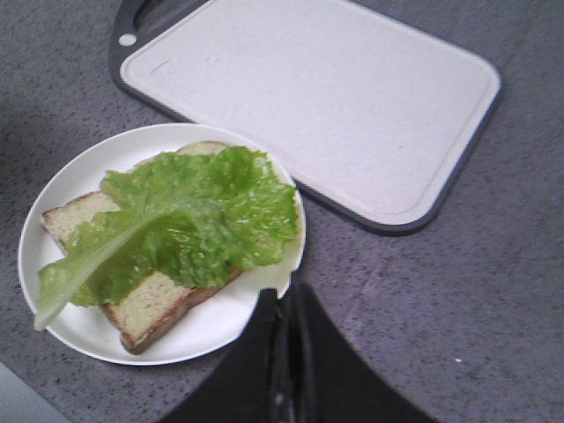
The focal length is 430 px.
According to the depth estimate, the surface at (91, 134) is 36.1 cm from the camera.
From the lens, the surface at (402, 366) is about 26.9 cm away.
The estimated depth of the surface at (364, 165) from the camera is 35.4 cm.
